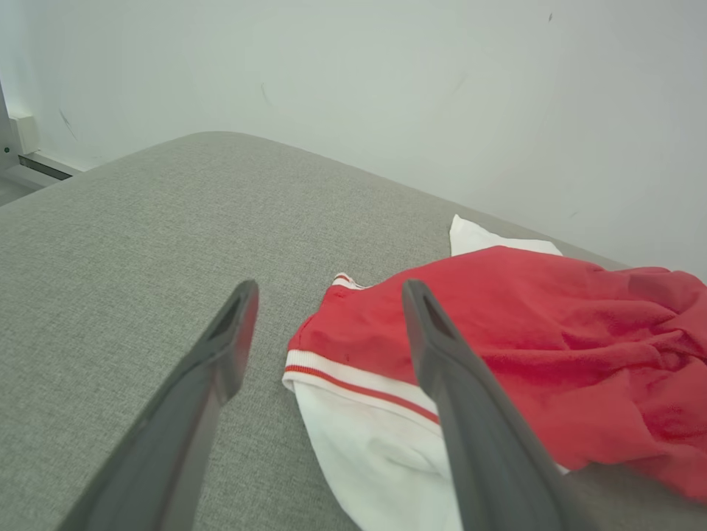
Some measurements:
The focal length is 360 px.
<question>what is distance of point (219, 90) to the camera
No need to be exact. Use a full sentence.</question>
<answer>From where the picture was taken, point (219, 90) is about 654 millimeters away.</answer>
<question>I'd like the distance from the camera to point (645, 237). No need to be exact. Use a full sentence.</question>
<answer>Measured from the camera, point (645, 237) is 641 millimeters away.</answer>
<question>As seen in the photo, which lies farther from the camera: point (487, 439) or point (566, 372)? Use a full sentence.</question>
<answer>Comparing point (566, 372) and point (487, 439), the more distant object is point (566, 372).</answer>
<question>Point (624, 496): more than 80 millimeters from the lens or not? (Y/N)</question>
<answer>Y</answer>
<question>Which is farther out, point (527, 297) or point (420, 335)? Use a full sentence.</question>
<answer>Of point (527, 297) and point (420, 335), the more distant from the viewpoint is point (527, 297).</answer>
